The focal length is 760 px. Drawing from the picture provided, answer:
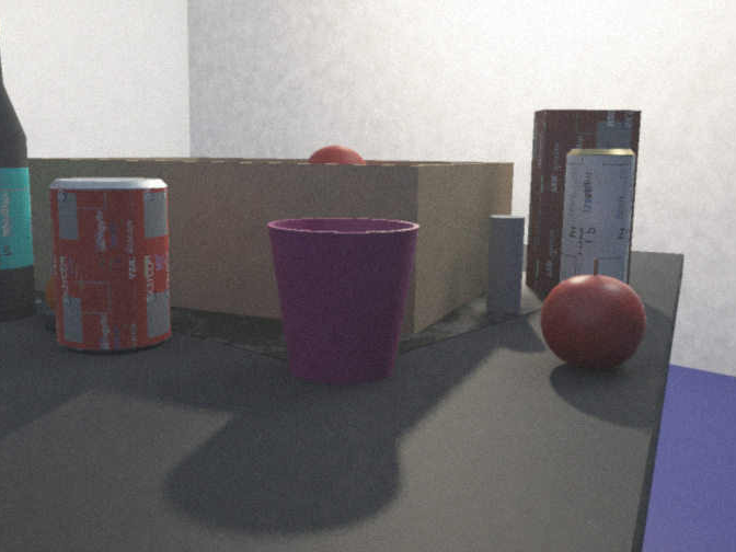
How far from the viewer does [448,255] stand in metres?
0.610

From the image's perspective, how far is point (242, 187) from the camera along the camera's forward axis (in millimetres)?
586

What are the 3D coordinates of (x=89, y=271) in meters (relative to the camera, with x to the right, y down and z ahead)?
(-0.173, -0.003, 0.465)

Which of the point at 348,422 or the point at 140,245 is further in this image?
the point at 140,245

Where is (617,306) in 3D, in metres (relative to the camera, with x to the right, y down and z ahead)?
(0.144, 0.017, 0.445)

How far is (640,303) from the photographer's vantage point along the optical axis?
0.457 metres

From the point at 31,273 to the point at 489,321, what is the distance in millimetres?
359

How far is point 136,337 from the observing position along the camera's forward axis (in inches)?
18.93

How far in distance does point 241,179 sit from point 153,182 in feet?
0.362

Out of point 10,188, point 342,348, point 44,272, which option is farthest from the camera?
point 44,272

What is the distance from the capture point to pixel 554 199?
71.1 cm

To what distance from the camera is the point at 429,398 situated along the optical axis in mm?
409

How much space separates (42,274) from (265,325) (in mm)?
252

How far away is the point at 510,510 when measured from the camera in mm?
282

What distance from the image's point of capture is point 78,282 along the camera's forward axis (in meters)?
0.468

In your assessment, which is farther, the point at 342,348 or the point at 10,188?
the point at 10,188

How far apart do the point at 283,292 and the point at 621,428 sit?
19.1 centimetres

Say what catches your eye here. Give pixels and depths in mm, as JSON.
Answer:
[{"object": "can", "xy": [111, 264], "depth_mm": 466}, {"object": "cup", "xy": [342, 295], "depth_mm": 410}]
